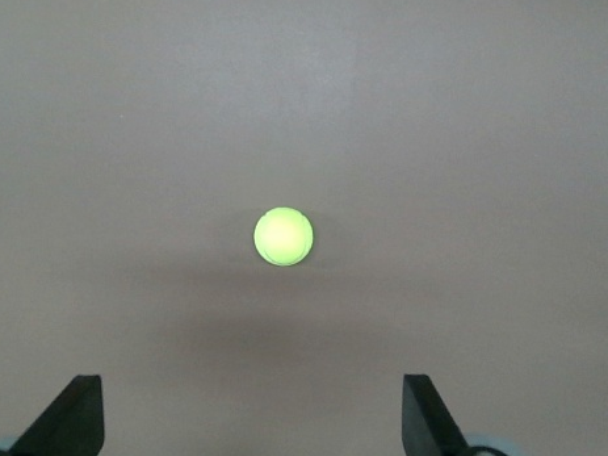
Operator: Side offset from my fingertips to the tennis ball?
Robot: 0.007 m to the right
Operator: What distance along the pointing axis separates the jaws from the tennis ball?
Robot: 0.393 m
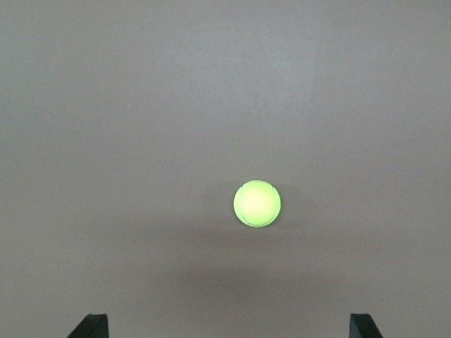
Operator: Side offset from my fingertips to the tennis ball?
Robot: 0.010 m to the right
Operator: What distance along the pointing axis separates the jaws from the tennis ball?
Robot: 0.394 m
